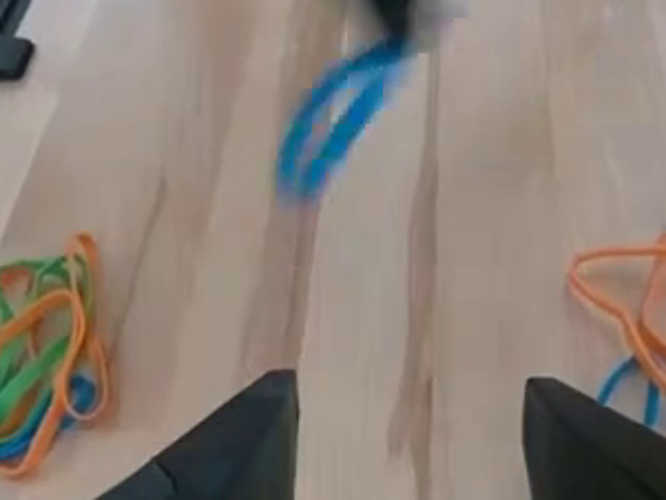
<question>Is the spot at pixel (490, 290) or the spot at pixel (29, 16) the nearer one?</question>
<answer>the spot at pixel (490, 290)</answer>
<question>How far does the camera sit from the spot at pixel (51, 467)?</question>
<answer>~24.7 cm</answer>
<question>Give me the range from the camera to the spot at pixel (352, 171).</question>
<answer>~29.8 cm</answer>
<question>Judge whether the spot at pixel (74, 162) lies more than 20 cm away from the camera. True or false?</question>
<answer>true</answer>
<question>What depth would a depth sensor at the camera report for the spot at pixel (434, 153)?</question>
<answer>~29.5 cm</answer>
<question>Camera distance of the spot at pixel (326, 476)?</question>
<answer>~22.8 cm</answer>
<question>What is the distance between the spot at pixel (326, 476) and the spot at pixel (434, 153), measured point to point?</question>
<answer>~13.8 cm</answer>
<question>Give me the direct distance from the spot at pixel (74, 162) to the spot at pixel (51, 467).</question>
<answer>~14.4 cm</answer>
